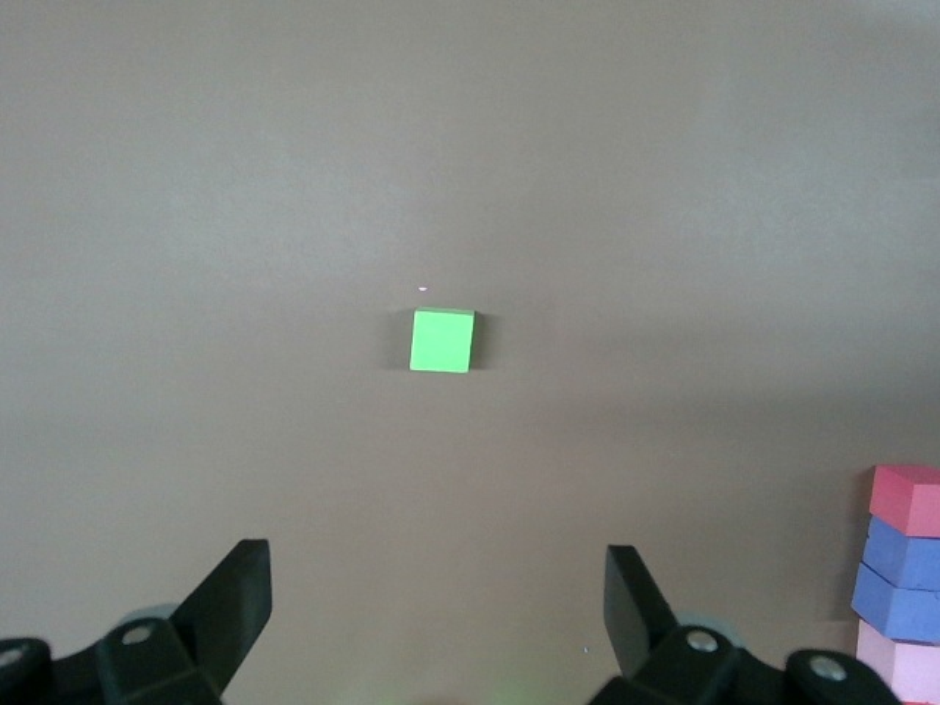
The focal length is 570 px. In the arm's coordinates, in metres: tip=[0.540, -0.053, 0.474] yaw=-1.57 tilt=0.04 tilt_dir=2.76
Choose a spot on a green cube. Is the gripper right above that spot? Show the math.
Green cube: pixel (439, 338)
Going straight down, the gripper lands at: (472, 361)
Gap right in the picture ≈ -0.031 m
Gap up in the picture ≈ 0.031 m
Picture right, in the arm's axes = (cos(yaw), sin(yaw)) = (cos(-1.57), sin(-1.57)) = (0.001, -1.000)
Picture up, in the arm's axes = (-sin(yaw), cos(yaw)) = (1.000, 0.001)
Move = gap right × picture right + gap up × picture up = -0.031 × (0.001, -1.000) + 0.031 × (1.000, 0.001) = (0.031, 0.031) m
New position = tip + move = (0.540, -0.053) + (0.031, 0.031) = (0.571, -0.022) m
Distance to move = √(0.031² + 0.031²) = 0.044 m
Lined up (within 0.02 m)? 0.044 ≥ 0.02, so no
